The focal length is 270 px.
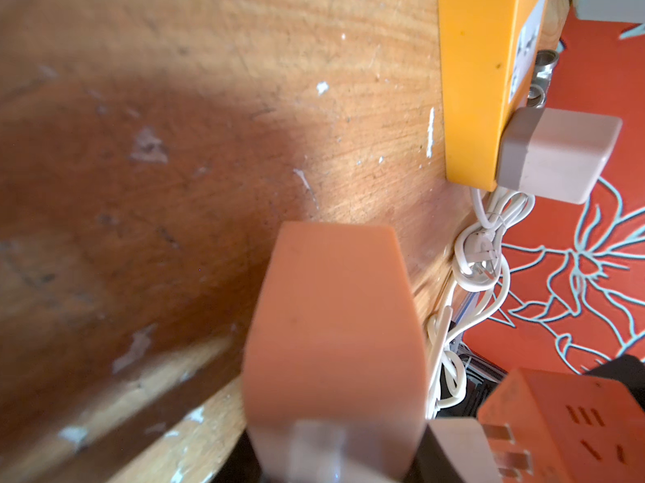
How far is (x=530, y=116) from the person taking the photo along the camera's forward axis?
0.497 ft

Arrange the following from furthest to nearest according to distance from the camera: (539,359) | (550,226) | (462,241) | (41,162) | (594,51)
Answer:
(539,359) > (550,226) > (594,51) > (462,241) > (41,162)

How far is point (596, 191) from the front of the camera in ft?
1.39

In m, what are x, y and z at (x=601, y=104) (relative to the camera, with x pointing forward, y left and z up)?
(0.382, -0.414, 0.189)

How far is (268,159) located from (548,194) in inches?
6.80

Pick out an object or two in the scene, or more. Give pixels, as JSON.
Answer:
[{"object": "strip", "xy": [332, 318]}]

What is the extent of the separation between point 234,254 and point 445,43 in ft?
0.42

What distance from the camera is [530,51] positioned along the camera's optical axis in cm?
14.3

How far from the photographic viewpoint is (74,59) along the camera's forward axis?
0.04m

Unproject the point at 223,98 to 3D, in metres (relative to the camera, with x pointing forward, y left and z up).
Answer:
(0.061, 0.022, 0.030)

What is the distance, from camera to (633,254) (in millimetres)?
423

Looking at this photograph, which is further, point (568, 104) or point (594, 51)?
point (568, 104)

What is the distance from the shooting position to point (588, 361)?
0.53m

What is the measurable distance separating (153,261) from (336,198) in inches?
2.45

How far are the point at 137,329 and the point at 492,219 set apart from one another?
28.5 cm

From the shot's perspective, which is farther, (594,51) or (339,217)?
(594,51)

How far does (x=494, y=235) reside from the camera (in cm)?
26.9

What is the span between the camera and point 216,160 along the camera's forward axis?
6.5 centimetres
